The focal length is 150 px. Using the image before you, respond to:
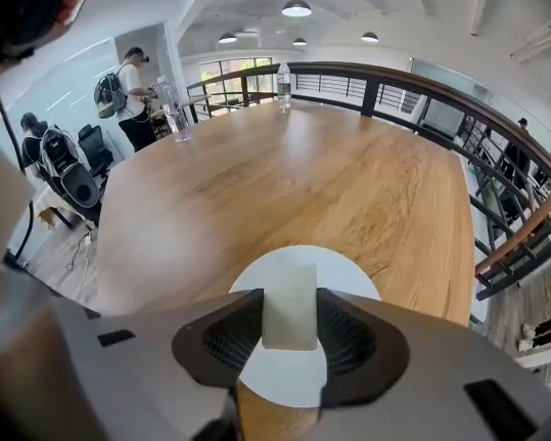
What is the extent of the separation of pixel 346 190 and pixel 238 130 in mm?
413

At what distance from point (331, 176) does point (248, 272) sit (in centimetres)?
21.7

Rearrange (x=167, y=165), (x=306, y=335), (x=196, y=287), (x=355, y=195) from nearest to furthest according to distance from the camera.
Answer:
(x=306, y=335), (x=196, y=287), (x=355, y=195), (x=167, y=165)

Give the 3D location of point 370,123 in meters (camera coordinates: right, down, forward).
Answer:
(0.359, -0.377, 0.469)

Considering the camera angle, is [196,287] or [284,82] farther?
[284,82]

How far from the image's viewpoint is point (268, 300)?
0.314 feet

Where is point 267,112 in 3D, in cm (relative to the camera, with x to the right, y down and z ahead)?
(-4.5, -47.6, 60.0)

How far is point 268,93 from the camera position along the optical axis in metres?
1.10

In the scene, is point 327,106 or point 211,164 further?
point 327,106

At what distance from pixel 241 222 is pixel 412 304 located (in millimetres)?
234

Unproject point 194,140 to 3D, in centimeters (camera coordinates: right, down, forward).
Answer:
(-27.1, -26.0, 45.4)

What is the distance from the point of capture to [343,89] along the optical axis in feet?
12.71

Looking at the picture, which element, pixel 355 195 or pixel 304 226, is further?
pixel 355 195

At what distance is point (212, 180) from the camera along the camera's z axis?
11.40 inches

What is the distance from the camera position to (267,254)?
16.6cm

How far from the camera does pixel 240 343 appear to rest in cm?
7.4

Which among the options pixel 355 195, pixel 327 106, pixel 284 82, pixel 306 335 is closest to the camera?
pixel 306 335

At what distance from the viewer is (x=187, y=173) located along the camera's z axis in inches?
12.62

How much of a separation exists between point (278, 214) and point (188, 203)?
16.1 centimetres

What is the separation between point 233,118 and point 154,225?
0.56 metres

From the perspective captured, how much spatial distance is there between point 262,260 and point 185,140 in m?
0.54

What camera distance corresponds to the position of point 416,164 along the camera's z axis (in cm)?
28.1

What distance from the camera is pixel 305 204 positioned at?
0.23 metres
